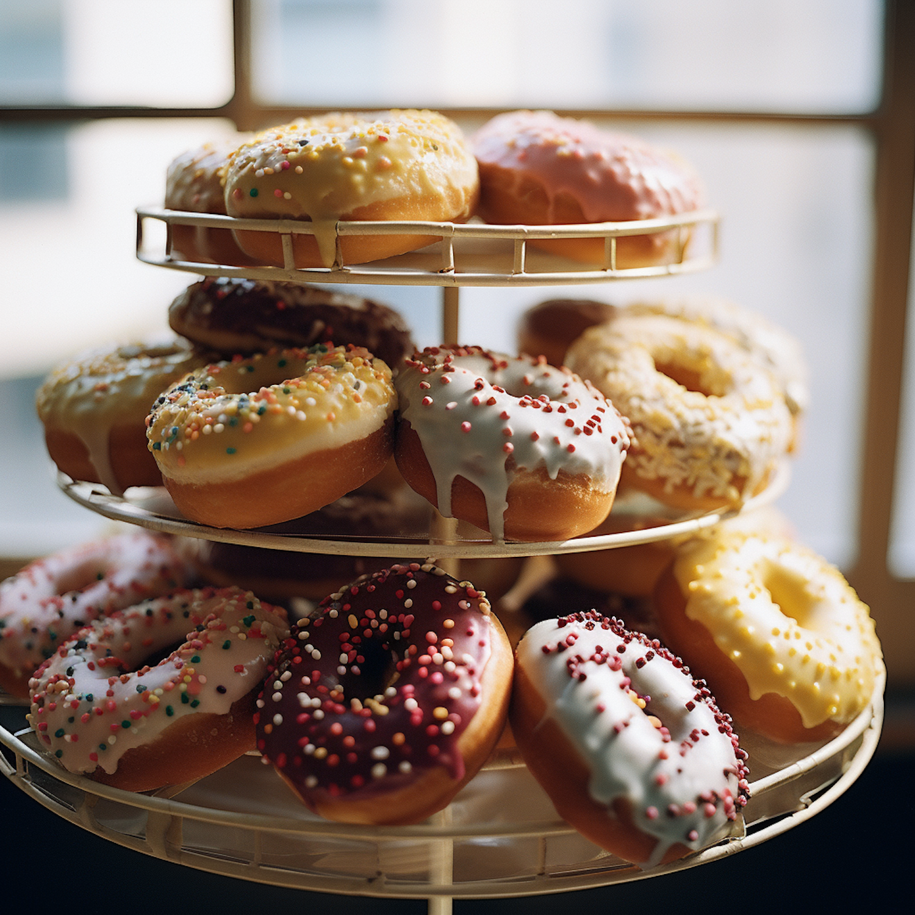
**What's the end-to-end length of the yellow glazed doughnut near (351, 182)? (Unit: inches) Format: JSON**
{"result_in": 3.4}

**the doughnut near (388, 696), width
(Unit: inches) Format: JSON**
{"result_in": 3.5}

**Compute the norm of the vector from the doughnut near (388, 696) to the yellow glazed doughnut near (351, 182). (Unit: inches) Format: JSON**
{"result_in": 6.7}

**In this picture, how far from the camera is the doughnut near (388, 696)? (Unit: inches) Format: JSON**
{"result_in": 17.7}

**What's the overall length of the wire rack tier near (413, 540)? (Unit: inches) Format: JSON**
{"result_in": 9.8}

